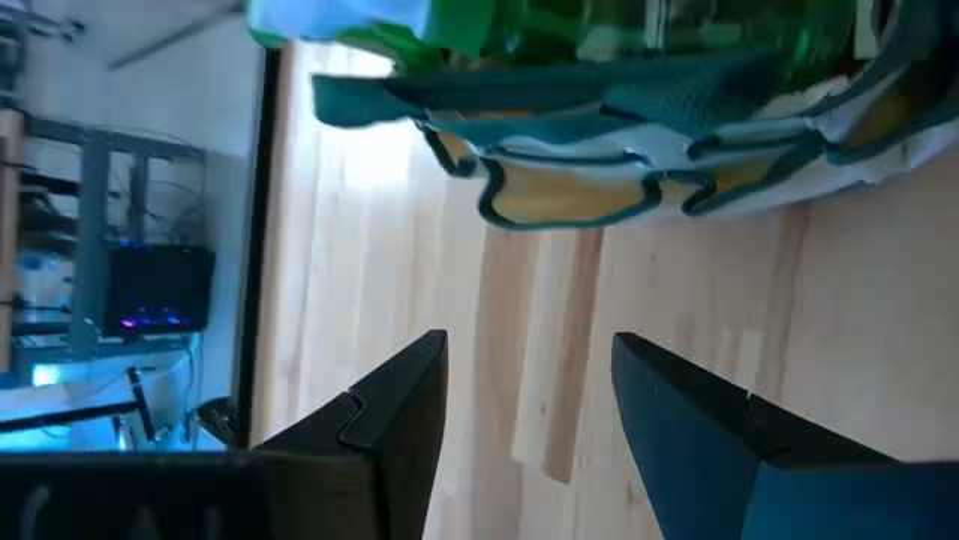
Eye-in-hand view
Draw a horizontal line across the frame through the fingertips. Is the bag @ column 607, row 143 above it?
yes
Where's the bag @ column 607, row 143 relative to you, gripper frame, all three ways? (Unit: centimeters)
2.7 centimeters to the right, then 4.3 centimeters up, then 5.5 centimeters forward
